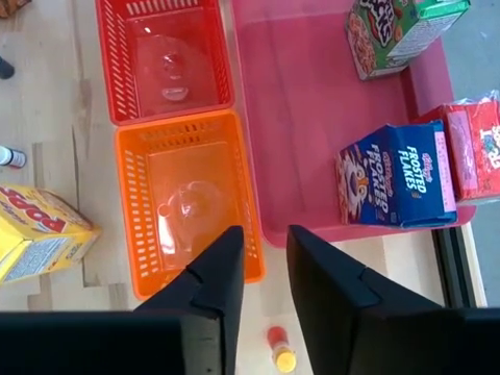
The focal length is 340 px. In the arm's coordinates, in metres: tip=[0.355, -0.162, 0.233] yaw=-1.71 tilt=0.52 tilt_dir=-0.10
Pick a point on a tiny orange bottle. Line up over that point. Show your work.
Tiny orange bottle: pixel (280, 350)
Where the gripper would land: (257, 243)
Gap right in the image ≈ 0.019 m
Gap up in the image ≈ -0.088 m
Image right, in the arm's axes = (cos(yaw), sin(yaw)) = (cos(-1.71), sin(-1.71)) = (-0.139, -0.990)
Image up, in the arm's axes = (-sin(yaw), cos(yaw)) = (0.990, -0.139)
Move = gap right × image right + gap up × image up = 0.019 × (-0.139, -0.990) + (-0.088) × (0.990, -0.139) = (-0.090, -0.007) m
New position = tip + move = (0.355, -0.162) + (-0.090, -0.007) = (0.265, -0.169) m
Distance to move = √((-0.090)² + (-0.007)²) = 0.090 m
Lined up already (within 0.02 m)? 0.090 ≥ 0.02, so no
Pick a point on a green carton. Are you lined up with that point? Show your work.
Green carton: pixel (396, 30)
Where the gripper would land: (257, 243)
Gap right in the image ≈ 0.114 m
Gap up in the image ≈ 0.174 m
Image right, in the arm's axes = (cos(yaw), sin(yaw)) = (cos(-1.71), sin(-1.71)) = (-0.139, -0.990)
Image up, in the arm's axes = (-sin(yaw), cos(yaw)) = (0.990, -0.139)
Move = gap right × image right + gap up × image up = 0.114 × (-0.139, -0.990) + 0.174 × (0.990, -0.139) = (0.156, -0.137) m
New position = tip + move = (0.355, -0.162) + (0.156, -0.137) = (0.511, -0.299) m
Distance to move = √(0.156² + (-0.137)²) = 0.208 m
Lined up (within 0.02 m)? 0.208 ≥ 0.02, so no
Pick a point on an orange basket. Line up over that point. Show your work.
Orange basket: pixel (181, 198)
Where the gripper would land: (257, 243)
Gap right in the image ≈ -0.077 m
Gap up in the image ≈ 0.046 m
Image right, in the arm's axes = (cos(yaw), sin(yaw)) = (cos(-1.71), sin(-1.71)) = (-0.139, -0.990)
Image up, in the arm's axes = (-sin(yaw), cos(yaw)) = (0.990, -0.139)
Move = gap right × image right + gap up × image up = -0.077 × (-0.139, -0.990) + 0.046 × (0.990, -0.139) = (0.056, 0.070) m
New position = tip + move = (0.355, -0.162) + (0.056, 0.070) = (0.411, -0.092) m
Distance to move = √(0.056² + 0.070²) = 0.090 m
Lined up already (within 0.02 m)? 0.090 ≥ 0.02, so no
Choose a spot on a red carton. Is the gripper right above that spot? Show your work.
Red carton: pixel (480, 146)
Where the gripper would land: (257, 243)
Gap right in the image ≈ 0.148 m
Gap up in the image ≈ 0.065 m
Image right, in the arm's axes = (cos(yaw), sin(yaw)) = (cos(-1.71), sin(-1.71)) = (-0.139, -0.990)
Image up, in the arm's axes = (-sin(yaw), cos(yaw)) = (0.990, -0.139)
Move = gap right × image right + gap up × image up = 0.148 × (-0.139, -0.990) + 0.065 × (0.990, -0.139) = (0.044, -0.156) m
New position = tip + move = (0.355, -0.162) + (0.044, -0.156) = (0.399, -0.318) m
Distance to move = √(0.044² + (-0.156)²) = 0.162 m
Lined up (within 0.02 m)? 0.162 ≥ 0.02, so no
